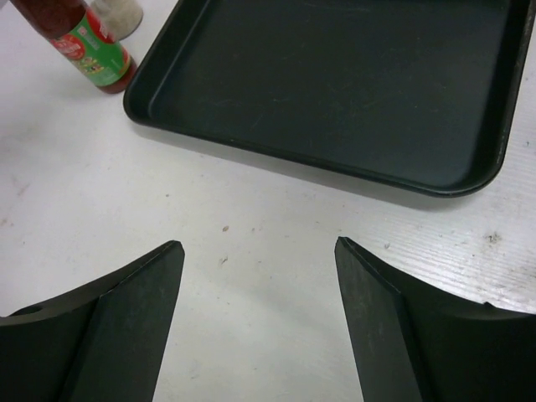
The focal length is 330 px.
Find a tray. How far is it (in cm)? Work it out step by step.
Location: (394, 92)
Opposite edges: (125, 97), (516, 97)
Span in the image = 516 - 125 = 391 px
True span: about 34.2 cm
Distance = focal length * true span / span in the image = 330 * 34.2 / 391 = 28.9 cm
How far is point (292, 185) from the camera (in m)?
0.279
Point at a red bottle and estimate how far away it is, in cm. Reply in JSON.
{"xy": [68, 23], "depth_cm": 29.5}
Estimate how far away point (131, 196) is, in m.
0.318
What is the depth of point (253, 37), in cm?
35.2
